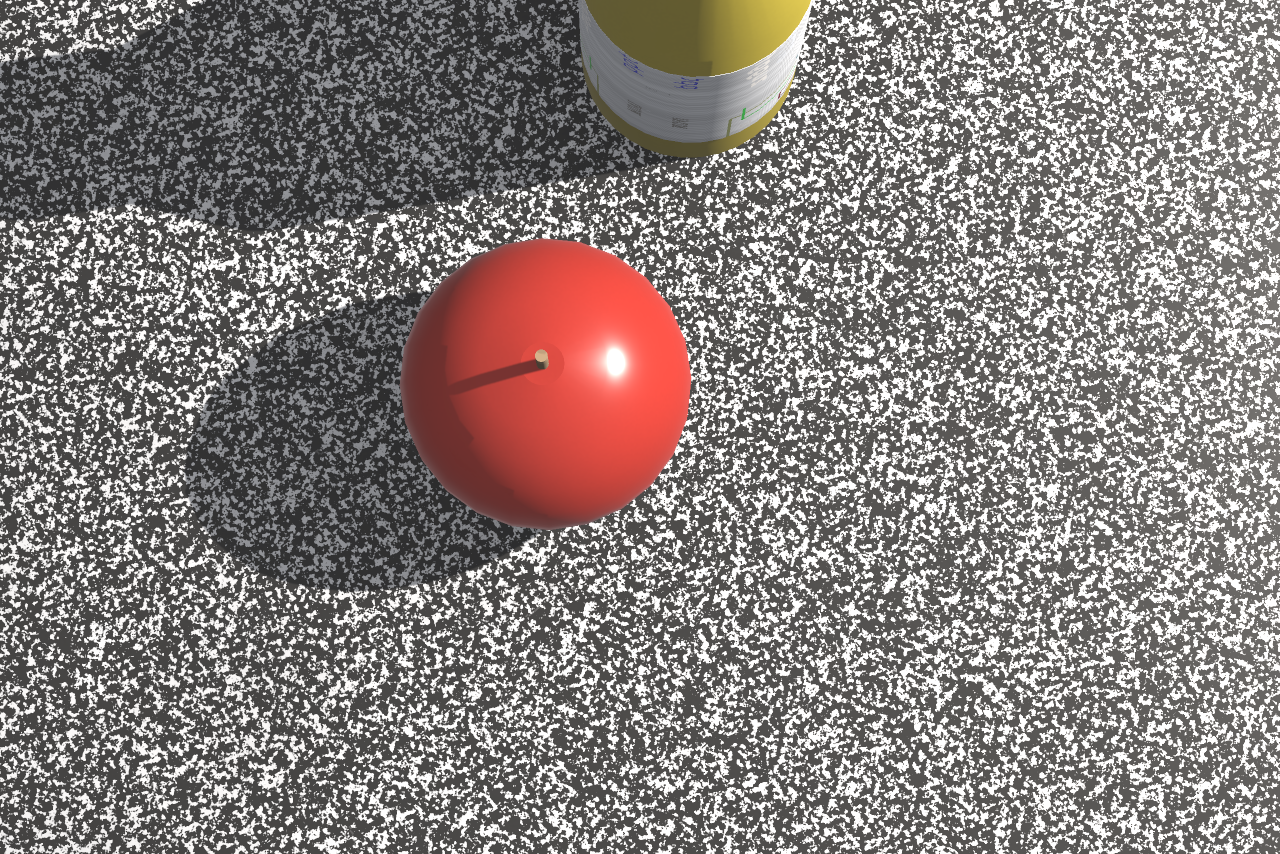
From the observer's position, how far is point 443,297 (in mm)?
592

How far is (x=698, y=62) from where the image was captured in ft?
1.834

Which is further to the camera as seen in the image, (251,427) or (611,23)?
(251,427)

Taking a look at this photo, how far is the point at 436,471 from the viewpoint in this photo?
0.596 meters

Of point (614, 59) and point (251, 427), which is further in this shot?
point (251, 427)

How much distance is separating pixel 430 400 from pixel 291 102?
0.095m

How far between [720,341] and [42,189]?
156 millimetres

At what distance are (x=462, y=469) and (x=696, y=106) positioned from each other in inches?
3.54

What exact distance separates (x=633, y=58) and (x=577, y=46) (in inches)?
2.99

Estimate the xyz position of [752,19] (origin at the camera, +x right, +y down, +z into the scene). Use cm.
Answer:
(2.2, -7.9, 55.1)

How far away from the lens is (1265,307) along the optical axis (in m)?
0.637

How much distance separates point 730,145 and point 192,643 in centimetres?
16.2

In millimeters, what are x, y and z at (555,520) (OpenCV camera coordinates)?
(-18, 19, 594)

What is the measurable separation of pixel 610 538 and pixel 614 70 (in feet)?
0.347

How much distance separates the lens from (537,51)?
2.112ft

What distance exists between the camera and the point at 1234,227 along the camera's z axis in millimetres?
640

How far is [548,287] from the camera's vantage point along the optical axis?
22.94 inches

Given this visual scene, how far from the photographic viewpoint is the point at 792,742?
0.624m

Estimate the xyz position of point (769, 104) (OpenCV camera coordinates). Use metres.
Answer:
(0.028, -0.070, 0.620)

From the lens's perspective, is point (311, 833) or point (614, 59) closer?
point (614, 59)

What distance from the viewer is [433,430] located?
58.7 cm
